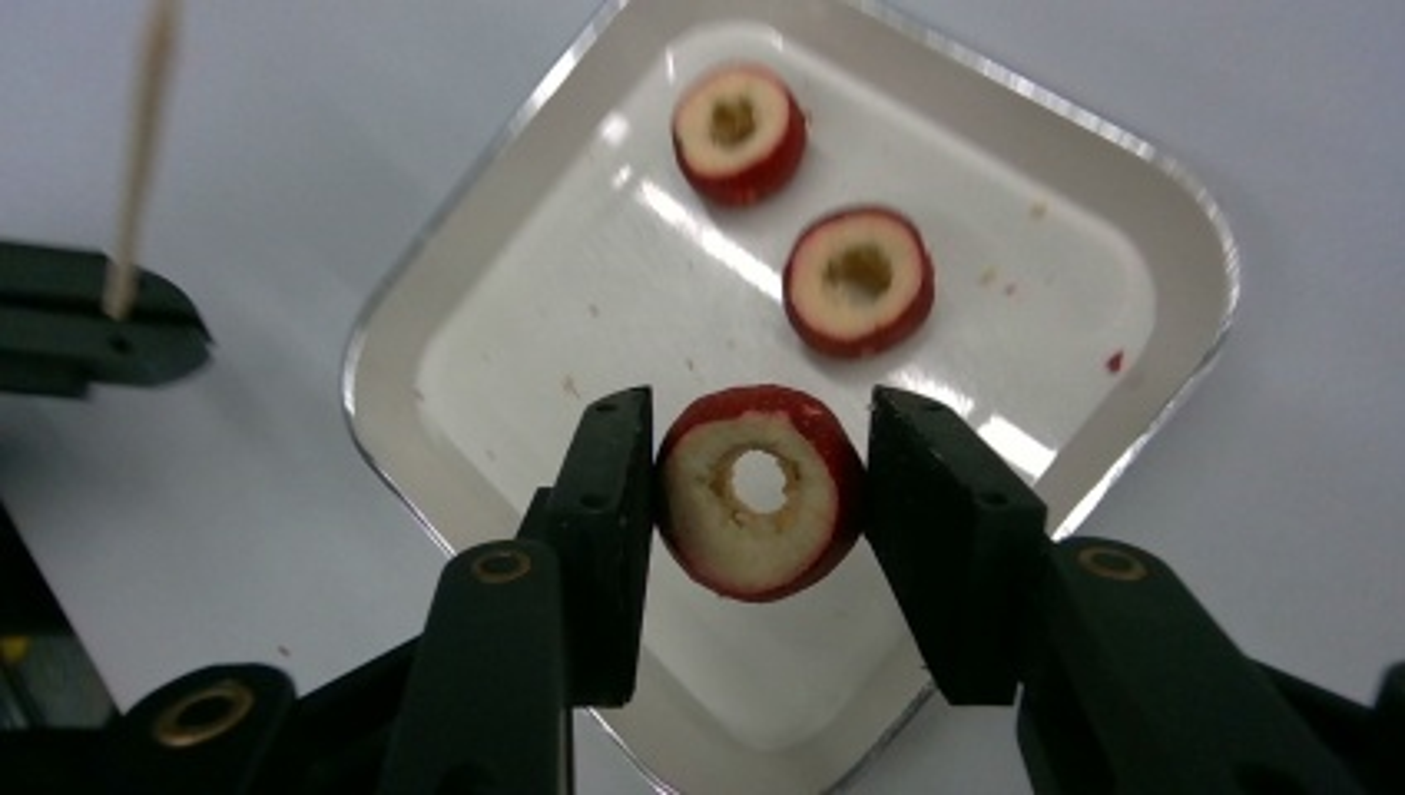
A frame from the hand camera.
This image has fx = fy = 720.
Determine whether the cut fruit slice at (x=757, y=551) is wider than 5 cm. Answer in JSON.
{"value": false}
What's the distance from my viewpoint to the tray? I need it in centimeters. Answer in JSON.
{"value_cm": 17.9}
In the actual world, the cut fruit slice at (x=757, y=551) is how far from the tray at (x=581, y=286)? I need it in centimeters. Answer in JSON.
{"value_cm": 11.2}
